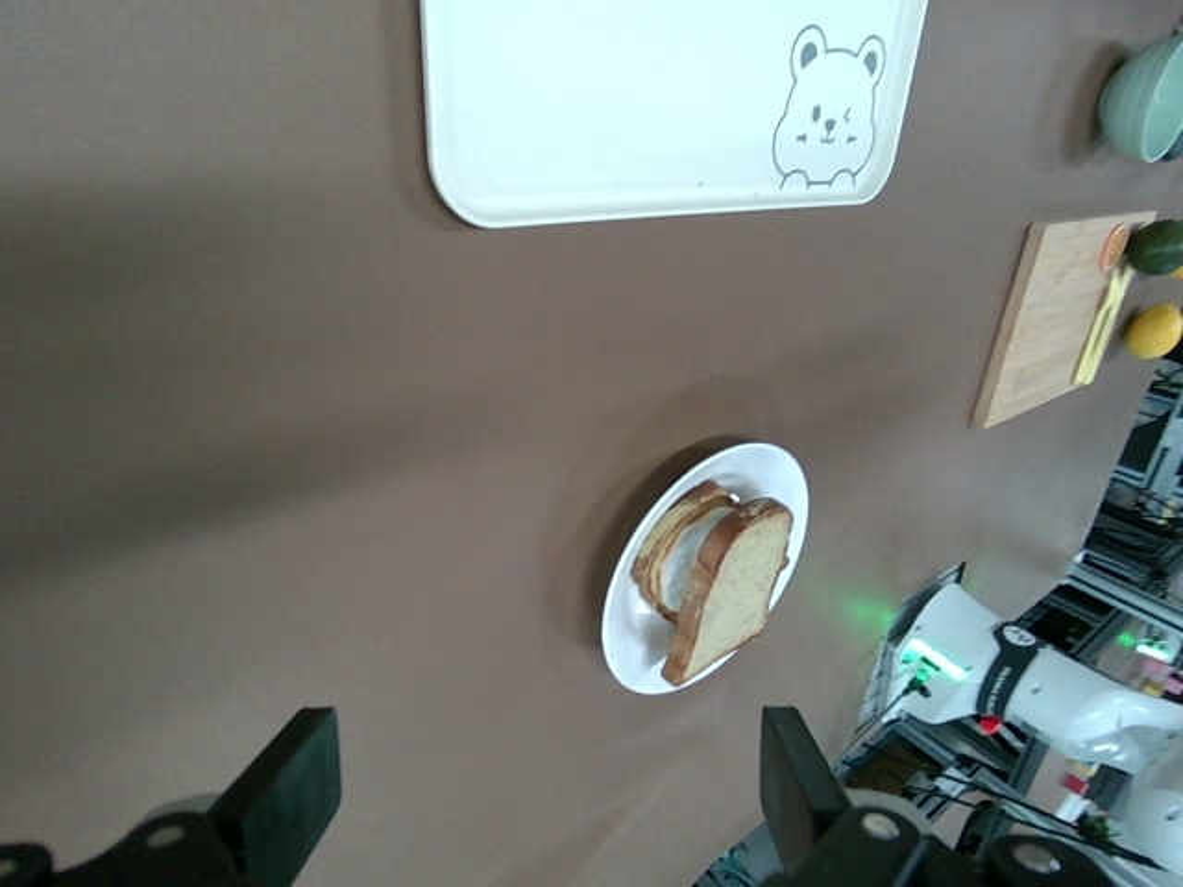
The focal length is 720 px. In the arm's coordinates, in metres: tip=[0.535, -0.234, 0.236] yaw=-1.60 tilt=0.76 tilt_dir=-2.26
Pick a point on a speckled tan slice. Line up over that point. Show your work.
Speckled tan slice: at (734, 590)
Spot straight below the gripper: (264, 384)
Offset right in the image ≈ 0.269 m
Offset up in the image ≈ -0.222 m
Image right, in the arm's axes = (cos(yaw), sin(yaw)) = (cos(-1.60), sin(-1.60)) = (-0.029, -1.000)
Image up, in the arm's axes = (-sin(yaw), cos(yaw)) = (1.000, -0.029)
Move = offset right * image right + offset up * image up = 0.269 * (-0.029, -1.000) + (-0.222) * (1.000, -0.029) = (-0.230, -0.263) m
New position = tip + move = (0.535, -0.234) + (-0.230, -0.263) = (0.305, -0.497) m
Distance to move = sqrt((-0.230)^2 + (-0.263)^2) = 0.349 m
Lined up to begin with (within 0.02 m)? 0.349 >= 0.02, so no
